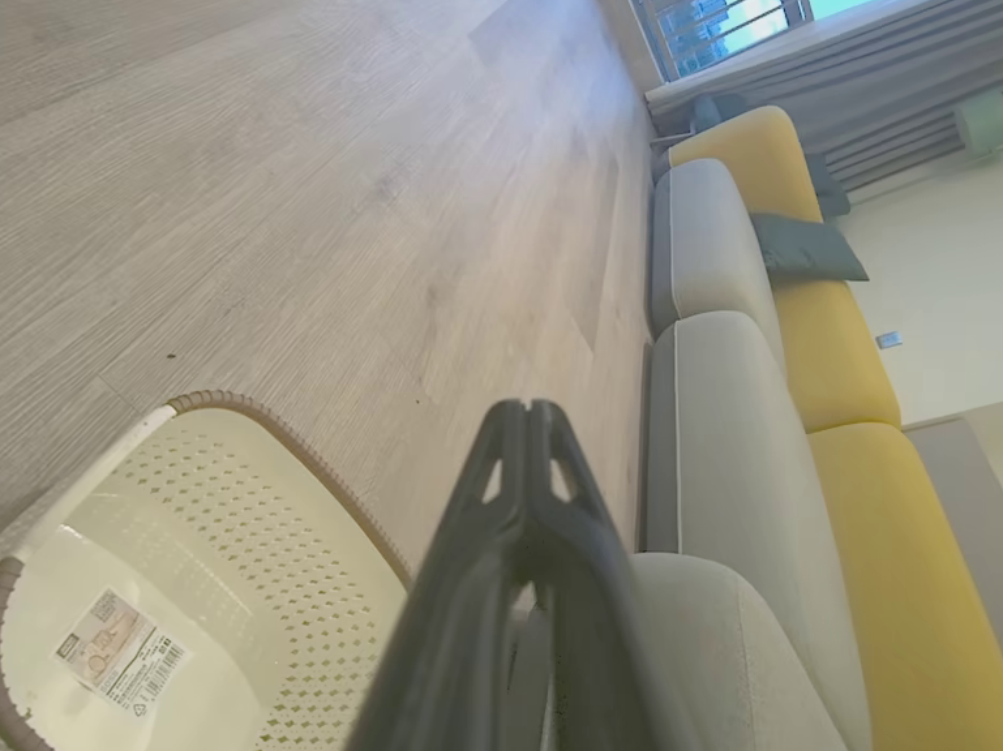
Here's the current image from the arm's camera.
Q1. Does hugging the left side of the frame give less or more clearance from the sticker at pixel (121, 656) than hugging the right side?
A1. less

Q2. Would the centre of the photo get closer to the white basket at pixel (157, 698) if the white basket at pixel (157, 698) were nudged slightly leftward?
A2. no

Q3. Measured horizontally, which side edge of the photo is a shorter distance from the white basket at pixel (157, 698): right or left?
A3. left

